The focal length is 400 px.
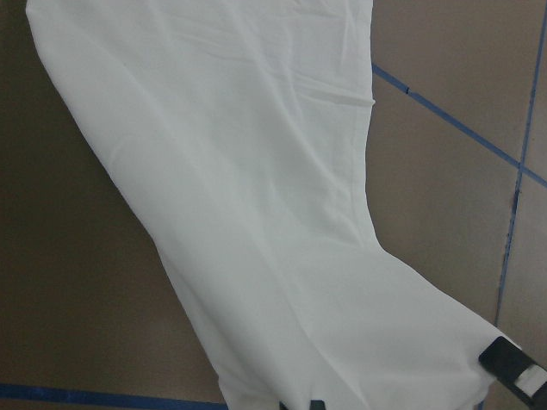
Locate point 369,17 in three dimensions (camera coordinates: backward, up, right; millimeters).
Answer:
(-464, 216, 111)

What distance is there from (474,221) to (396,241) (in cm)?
15.8

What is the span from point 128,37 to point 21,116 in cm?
10.4

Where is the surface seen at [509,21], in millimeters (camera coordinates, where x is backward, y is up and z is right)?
(-624, 286, 369)

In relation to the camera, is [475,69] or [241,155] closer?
[241,155]

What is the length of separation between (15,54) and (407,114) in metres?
0.411

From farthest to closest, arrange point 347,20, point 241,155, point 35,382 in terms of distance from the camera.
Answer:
1. point 347,20
2. point 241,155
3. point 35,382

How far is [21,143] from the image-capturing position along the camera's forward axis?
29.2 cm

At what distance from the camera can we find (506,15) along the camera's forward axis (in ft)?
2.035

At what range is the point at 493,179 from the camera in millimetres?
588

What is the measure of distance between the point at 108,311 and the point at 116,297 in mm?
12

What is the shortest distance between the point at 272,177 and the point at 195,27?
15.3 centimetres

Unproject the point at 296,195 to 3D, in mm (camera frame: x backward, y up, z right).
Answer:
(-412, 10, 24)

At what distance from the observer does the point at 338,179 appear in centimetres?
44.1

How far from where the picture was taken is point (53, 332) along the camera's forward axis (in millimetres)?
300

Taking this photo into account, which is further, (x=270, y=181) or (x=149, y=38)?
(x=270, y=181)

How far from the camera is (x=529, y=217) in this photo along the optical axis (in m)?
0.635

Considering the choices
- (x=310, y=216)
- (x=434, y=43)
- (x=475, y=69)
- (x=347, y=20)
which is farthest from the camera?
(x=475, y=69)

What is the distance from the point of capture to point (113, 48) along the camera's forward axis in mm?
325

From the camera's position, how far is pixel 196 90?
1.178 feet

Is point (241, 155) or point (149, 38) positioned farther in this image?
point (241, 155)

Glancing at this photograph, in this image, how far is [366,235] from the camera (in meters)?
0.450

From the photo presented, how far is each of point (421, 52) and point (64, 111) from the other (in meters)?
0.428
